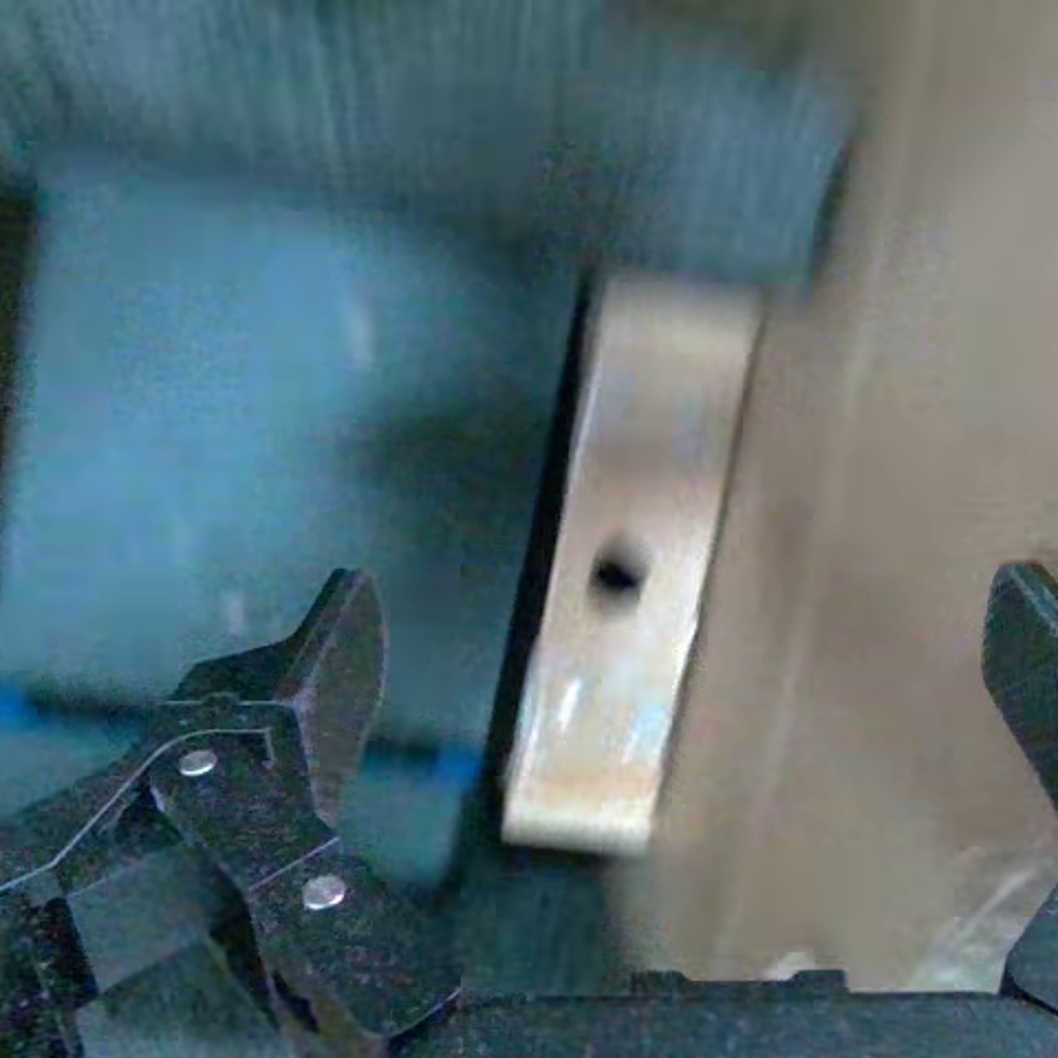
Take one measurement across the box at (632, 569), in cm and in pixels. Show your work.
Real size ≈ 5.0 cm
Edge pixels: (554, 554), (703, 583)
Size in the image = √((703 - 554)² + (583 - 554)²) = 152 px
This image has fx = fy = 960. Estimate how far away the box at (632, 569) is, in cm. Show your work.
Distance = focal length × real size / size in the image = 960 × 5.0 / 152 = 31.6 cm
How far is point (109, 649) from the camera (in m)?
0.297
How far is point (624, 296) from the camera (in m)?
0.294
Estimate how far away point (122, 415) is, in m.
0.285
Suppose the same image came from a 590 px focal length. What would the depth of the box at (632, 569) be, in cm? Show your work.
Distance = focal length × real size / size in the image = 590 × 5.0 / 152 = 19.4 cm
